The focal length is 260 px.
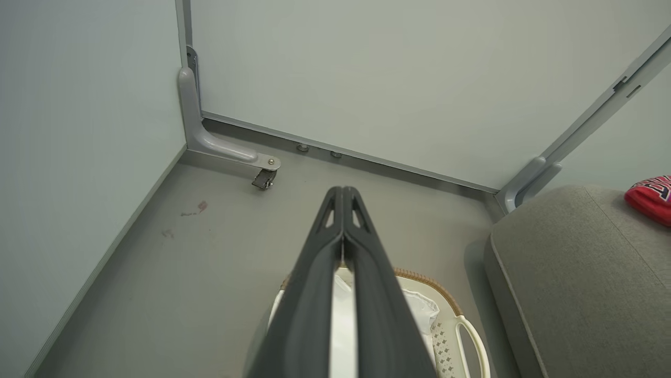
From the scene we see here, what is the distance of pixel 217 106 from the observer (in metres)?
0.646

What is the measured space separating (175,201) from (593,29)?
3.186ft

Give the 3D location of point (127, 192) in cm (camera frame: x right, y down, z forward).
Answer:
(-33.2, 2.1, 39.1)

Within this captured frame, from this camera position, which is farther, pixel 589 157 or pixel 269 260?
pixel 589 157

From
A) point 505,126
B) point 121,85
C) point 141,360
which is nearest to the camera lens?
point 121,85

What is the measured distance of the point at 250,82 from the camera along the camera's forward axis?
60.1cm

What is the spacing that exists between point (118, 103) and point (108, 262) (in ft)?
0.984

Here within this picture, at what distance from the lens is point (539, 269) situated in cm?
46.8

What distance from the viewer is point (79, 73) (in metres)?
0.252

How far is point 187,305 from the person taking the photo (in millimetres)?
430

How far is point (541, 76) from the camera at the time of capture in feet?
1.894

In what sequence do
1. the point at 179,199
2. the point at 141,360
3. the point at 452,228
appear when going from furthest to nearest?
the point at 452,228, the point at 179,199, the point at 141,360

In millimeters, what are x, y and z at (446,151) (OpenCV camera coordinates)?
(317, -82, 733)

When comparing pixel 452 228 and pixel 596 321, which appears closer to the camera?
pixel 596 321

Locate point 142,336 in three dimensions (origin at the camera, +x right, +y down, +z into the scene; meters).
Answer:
(-0.307, 0.247, 0.381)

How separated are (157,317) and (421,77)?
701mm

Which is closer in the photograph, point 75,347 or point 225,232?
point 75,347

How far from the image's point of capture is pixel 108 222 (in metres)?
0.359

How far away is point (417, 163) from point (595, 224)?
16.63 inches

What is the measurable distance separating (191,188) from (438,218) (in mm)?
682

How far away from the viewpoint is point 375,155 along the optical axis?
75.0cm

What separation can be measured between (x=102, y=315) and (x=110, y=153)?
0.266 m

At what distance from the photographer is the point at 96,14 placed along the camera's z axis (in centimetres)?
25.2
